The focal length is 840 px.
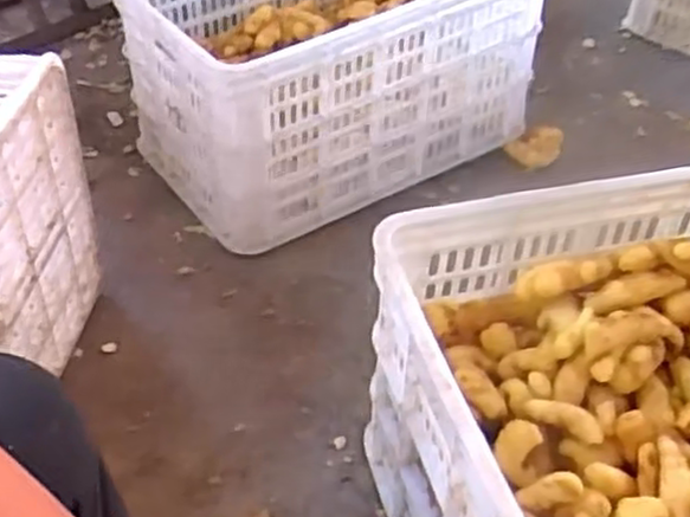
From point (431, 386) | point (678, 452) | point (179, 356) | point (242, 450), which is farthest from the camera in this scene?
point (179, 356)

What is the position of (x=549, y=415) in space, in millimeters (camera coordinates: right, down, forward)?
(167, 131, 734)

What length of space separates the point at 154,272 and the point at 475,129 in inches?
20.25

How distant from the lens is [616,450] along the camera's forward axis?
2.407 ft

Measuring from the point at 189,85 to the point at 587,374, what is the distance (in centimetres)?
58.5

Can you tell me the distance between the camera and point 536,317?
81.8cm

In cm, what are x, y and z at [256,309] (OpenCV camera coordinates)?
(-11.3, 6.4, 105.8)

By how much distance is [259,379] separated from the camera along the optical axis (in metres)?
0.975

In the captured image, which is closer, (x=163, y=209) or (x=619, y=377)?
(x=619, y=377)

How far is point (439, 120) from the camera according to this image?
47.87 inches

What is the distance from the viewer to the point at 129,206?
3.919 ft

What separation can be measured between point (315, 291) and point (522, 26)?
0.459 m

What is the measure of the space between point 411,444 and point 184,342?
0.365 meters

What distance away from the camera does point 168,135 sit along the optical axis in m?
1.188

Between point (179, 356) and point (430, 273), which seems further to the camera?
point (179, 356)

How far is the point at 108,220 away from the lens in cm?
116.4

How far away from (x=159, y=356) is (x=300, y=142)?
323mm

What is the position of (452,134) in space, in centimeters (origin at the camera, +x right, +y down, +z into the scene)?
(15.0, -17.8, 124.7)

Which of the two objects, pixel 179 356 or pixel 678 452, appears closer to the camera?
pixel 678 452

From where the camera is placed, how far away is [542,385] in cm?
76.3

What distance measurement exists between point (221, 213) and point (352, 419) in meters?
0.368

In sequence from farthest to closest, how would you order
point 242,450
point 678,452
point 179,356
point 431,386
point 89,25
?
point 89,25 > point 179,356 > point 242,450 > point 678,452 > point 431,386

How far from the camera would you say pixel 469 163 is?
1299mm
